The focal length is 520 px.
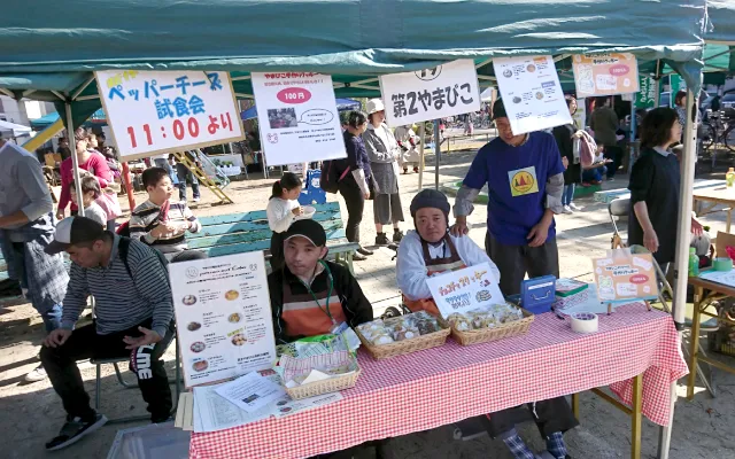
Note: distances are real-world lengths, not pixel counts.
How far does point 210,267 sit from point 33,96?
2000mm

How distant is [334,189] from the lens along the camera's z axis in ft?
21.2

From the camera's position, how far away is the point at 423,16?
2.25 m

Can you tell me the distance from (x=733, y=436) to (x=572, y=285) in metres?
1.24

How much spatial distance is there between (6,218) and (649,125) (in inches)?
180

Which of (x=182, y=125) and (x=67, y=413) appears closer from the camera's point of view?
(x=182, y=125)

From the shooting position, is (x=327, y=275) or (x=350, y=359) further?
(x=327, y=275)

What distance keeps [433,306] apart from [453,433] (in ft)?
2.79

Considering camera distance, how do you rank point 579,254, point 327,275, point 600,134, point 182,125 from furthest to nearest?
point 600,134, point 579,254, point 327,275, point 182,125

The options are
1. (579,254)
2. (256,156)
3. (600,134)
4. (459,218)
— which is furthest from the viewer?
(256,156)

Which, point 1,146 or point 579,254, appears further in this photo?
point 579,254

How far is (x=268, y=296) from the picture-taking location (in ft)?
7.56

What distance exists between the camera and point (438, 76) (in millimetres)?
2615

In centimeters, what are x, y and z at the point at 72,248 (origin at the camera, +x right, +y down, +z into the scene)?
(-168, 11, 293)

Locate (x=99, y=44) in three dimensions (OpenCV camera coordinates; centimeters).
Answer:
(-99, -69, 190)

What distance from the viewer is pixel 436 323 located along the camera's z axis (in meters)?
2.46

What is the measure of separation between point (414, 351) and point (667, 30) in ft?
6.61

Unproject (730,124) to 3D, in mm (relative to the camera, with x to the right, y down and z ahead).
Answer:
(9135, -2641, 12953)

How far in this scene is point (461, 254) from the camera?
304 centimetres

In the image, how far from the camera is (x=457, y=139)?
24047mm

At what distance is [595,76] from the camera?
8.85 ft

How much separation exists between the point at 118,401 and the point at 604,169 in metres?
9.70

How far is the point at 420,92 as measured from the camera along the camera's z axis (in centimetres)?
260
